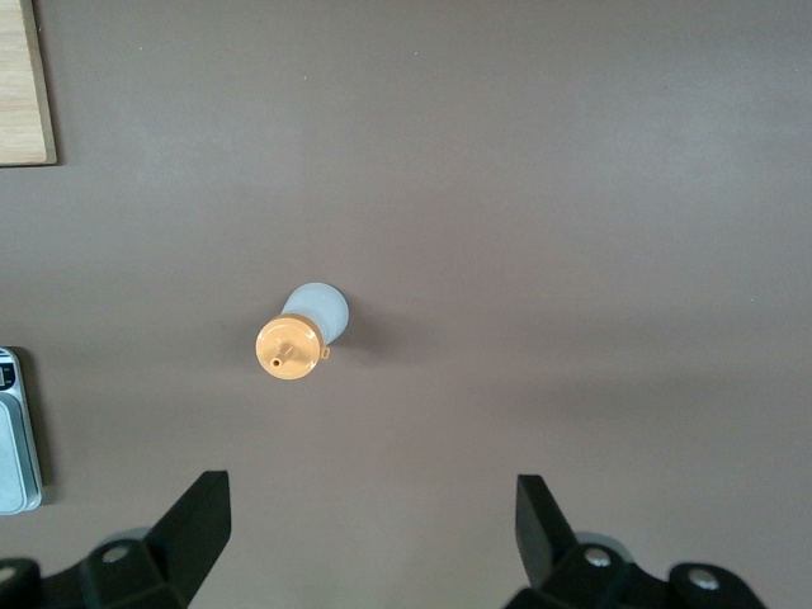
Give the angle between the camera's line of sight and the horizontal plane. Approx. 80 deg.
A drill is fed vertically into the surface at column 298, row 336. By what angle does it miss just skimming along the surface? Approx. 81 deg.
